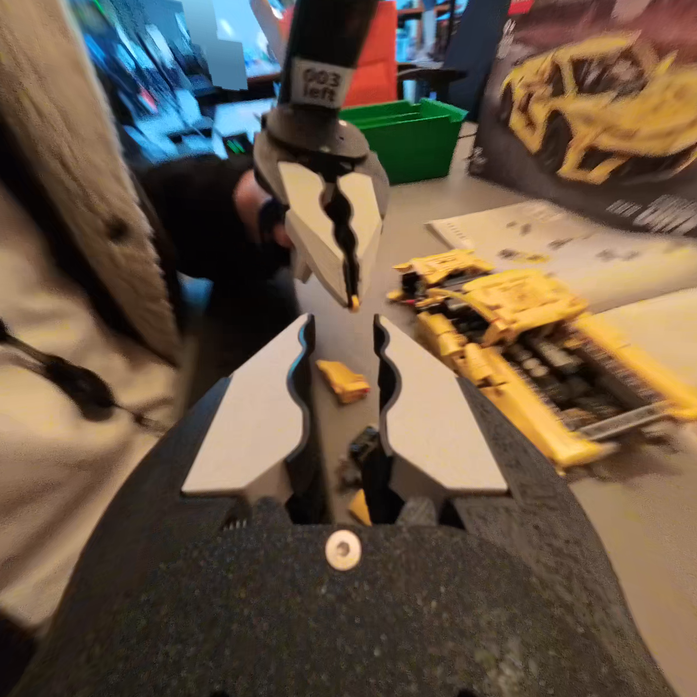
Q1. What is the distance between the camera and the instruction booklet at <565, 245>, in centimetres? Reply in plain English.
A1. Along the camera's viewing axis, the instruction booklet at <565, 245> is 36.9 centimeters out.

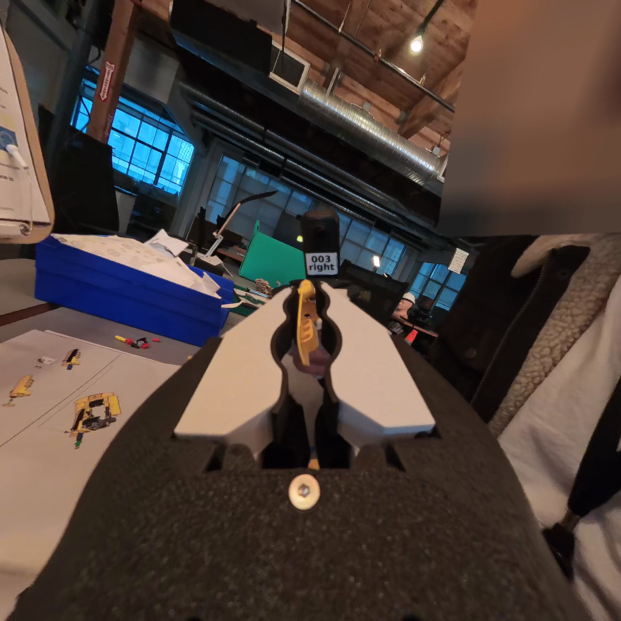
Q2. What is the distance between the camera and the blue bin at <127, 295>, in centimetres? Reply in plain English.
A2. Along the camera's viewing axis, the blue bin at <127, 295> is 43.1 centimeters out.

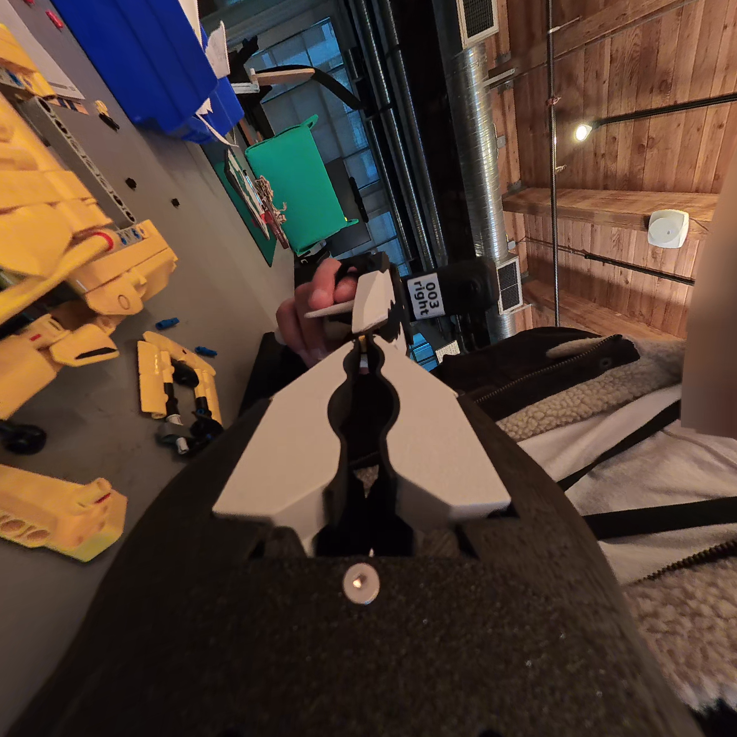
Q3. What is the distance between the camera and the yellow panel at <60, 514>, in centimetres? Reply in plain English.
A3. Along the camera's viewing axis, the yellow panel at <60, 514> is 10.8 centimeters out.

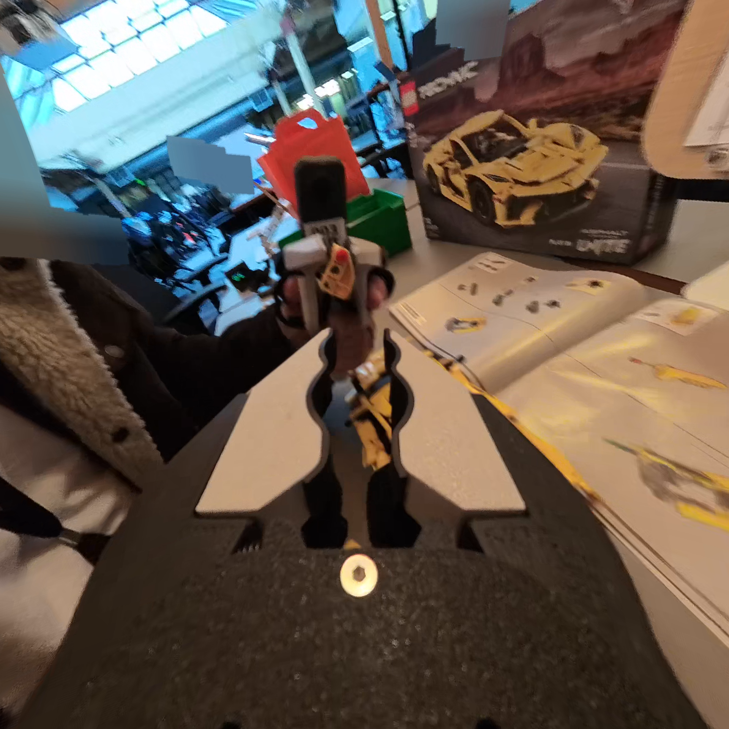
Q4. What is the distance between the camera and the spot at <26, 20>, in centimetres? Reply in plain English.
A4. Along the camera's viewing axis, the spot at <26, 20> is 279.7 centimeters out.

